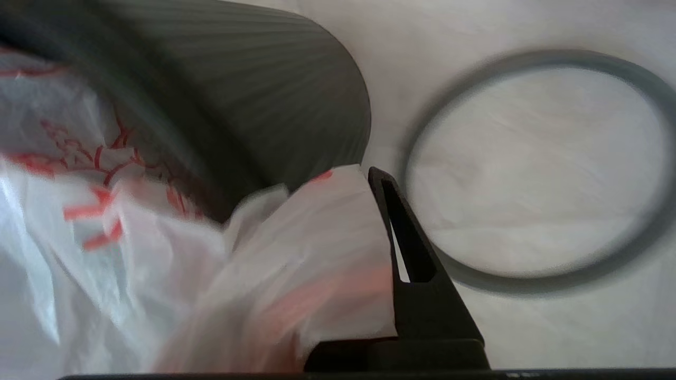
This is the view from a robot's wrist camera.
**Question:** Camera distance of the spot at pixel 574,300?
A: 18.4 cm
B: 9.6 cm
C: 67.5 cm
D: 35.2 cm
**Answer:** D

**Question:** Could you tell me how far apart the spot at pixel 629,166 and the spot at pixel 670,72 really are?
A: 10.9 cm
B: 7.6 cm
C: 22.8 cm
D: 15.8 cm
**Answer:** B

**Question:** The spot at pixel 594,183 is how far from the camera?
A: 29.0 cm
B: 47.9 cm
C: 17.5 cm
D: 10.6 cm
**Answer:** A

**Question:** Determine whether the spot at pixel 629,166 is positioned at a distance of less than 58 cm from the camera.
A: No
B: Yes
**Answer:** B

